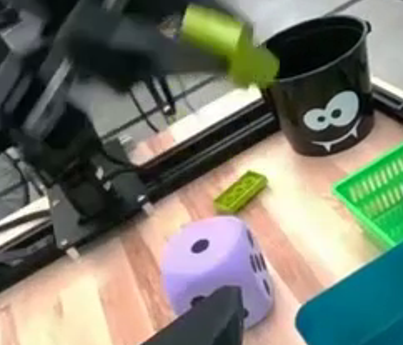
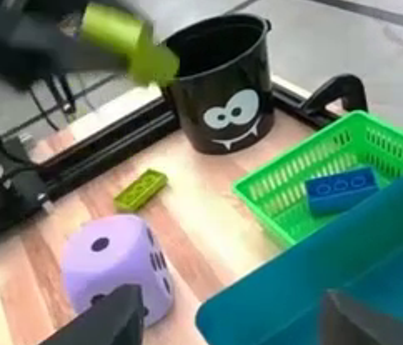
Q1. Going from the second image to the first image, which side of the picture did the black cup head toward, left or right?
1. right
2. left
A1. 1

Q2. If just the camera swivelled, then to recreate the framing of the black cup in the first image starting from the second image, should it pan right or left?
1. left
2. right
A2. 1

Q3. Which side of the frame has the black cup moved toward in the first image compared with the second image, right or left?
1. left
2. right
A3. 2

